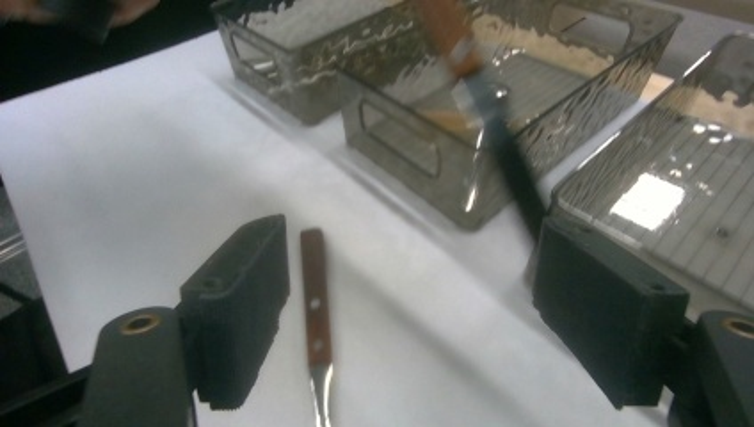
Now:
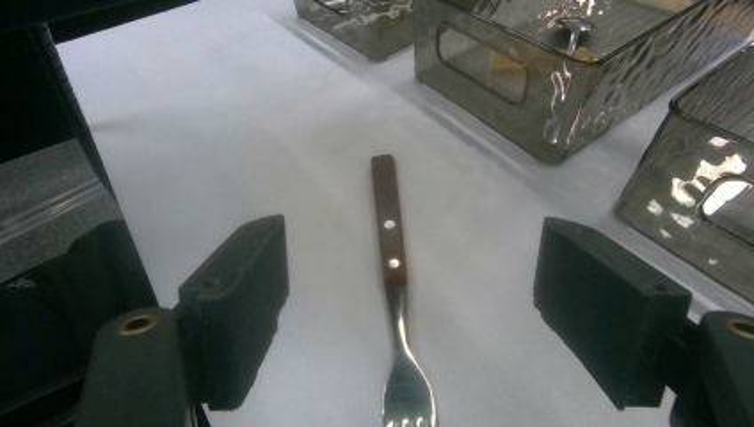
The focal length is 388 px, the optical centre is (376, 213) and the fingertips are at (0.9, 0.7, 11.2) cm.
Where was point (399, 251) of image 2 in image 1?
[323, 333]
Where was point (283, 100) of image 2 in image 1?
[217, 169]
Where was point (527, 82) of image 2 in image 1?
[439, 158]
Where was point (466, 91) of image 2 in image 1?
[390, 160]
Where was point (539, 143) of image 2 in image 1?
[458, 210]
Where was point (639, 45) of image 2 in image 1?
[532, 128]
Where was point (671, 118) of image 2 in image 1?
[554, 206]
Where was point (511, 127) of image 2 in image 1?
[432, 194]
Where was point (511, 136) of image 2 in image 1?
[433, 201]
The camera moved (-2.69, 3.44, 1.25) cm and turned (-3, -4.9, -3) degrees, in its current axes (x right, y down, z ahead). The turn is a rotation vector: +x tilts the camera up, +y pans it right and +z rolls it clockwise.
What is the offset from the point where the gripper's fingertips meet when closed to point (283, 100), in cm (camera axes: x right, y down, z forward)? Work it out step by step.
Match in image 1: (217, 169)
Lens distortion: small
With the camera's turn undone = (217, 169) rotated by (3, 4.9, 3) degrees = (256, 143)
Disparity in y = 143 − 100 = 43 px
Pixels from centre = 143 − 213 = -70 px
Depth = (focal length × move down − pixels from centre × move ahead) / disparity = (388 × 3.44 − (-70) × 1.25) / 43 = (1334.72 − (-87.5)) / 43 = 1422.22 / 43 = 33.1 cm
Right of the camera = (x − centre x) × depth / focal length = (283 − 376) × 33.1 / 388 = -7.9 cm
Down from the camera = (y − centre y) × depth / focal length = (100 − 213) × 33.1 / 388 = -9.6 cm
From the fingertips = (right, down, depth) − fingertips = (-7.9, -9.6, 33.1) − (0.9, 0.7, 11.2) = (-8.8, -10.3, 21.9) cm
Between the fingers? no
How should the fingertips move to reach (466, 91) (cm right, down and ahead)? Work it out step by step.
Match in image 1: (390, 160)
Lens distortion: small
With the camera's turn undone = (390, 160) rotated by (3, 4.9, 3) degrees = (427, 140)
Disparity in y = 140 − 91 = 49 px
Pixels from centre = 140 − 213 = -73 px
Depth = (focal length × move down − pixels from centre × move ahead) / disparity = (388 × 3.44 − (-73) × 1.25) / 49 = (1334.72 − (-91.25)) / 49 = 1425.97 / 49 = 29.1 cm
Right of the camera = (x − centre x) × depth / focal length = (466 − 376) × 29.1 / 388 = 6.8 cm
Down from the camera = (y − centre y) × depth / focal length = (91 − 213) × 29.1 / 388 = -9.2 cm
From the fingertips = (right, down, depth) − fingertips = (6.8, -9.2, 29.1) − (0.9, 0.7, 11.2) = (5.9, -9.9, 17.9) cm
Between the fingers? no
